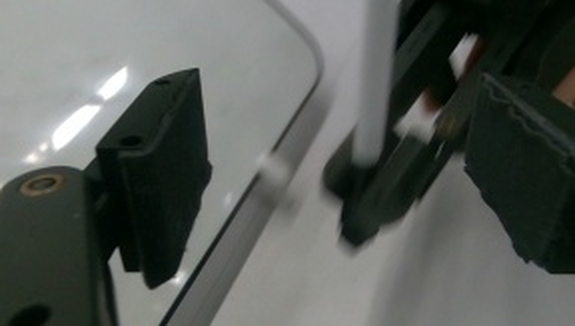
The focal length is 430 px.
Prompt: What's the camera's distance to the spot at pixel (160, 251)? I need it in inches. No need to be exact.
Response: 3 in

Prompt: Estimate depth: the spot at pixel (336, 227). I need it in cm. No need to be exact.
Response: 26 cm

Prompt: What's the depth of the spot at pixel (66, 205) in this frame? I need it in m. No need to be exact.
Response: 0.07 m

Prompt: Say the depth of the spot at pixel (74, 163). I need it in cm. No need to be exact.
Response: 20 cm

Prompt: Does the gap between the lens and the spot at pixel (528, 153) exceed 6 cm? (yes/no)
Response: yes

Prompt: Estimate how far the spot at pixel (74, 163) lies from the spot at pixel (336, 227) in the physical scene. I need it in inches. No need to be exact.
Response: 6 in

